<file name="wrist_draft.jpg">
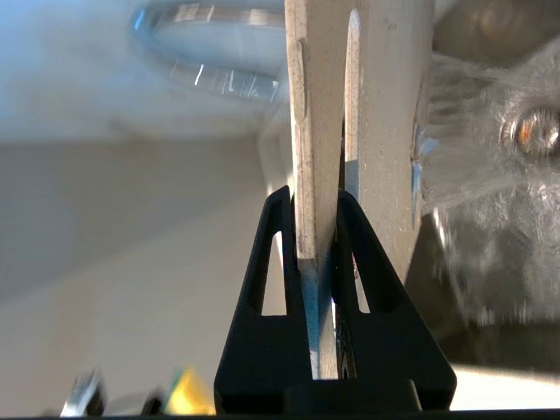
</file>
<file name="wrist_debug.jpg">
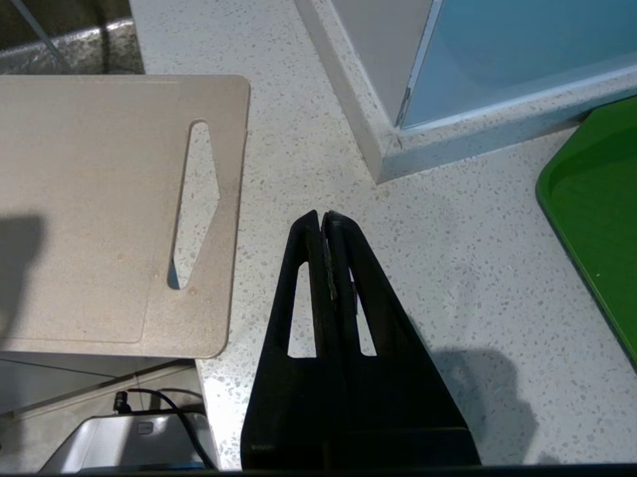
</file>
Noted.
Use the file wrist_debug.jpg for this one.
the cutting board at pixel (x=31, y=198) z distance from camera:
0.361 m
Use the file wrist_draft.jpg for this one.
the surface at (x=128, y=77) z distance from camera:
0.561 m
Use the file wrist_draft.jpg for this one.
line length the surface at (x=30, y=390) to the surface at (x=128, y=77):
0.524 m
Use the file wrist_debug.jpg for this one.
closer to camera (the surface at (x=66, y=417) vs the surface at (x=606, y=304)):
The surface at (x=606, y=304)
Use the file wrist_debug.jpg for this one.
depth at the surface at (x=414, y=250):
0.358 m
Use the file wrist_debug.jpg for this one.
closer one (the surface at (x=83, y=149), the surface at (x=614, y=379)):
The surface at (x=614, y=379)
